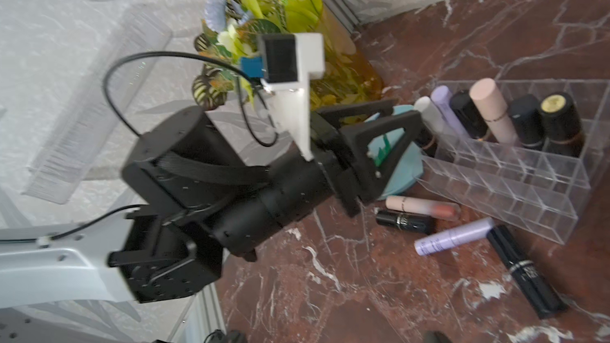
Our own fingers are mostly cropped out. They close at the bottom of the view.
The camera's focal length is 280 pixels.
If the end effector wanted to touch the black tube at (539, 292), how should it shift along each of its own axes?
0.159m to the right, 0.077m down and 0.095m forward.
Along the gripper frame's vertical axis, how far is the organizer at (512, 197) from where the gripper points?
0.042m down.
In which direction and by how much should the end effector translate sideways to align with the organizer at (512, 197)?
0.173m to the right.
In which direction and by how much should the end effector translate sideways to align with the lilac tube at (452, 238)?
0.121m to the right.
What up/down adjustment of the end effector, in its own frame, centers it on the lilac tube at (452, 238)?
0.084m down.
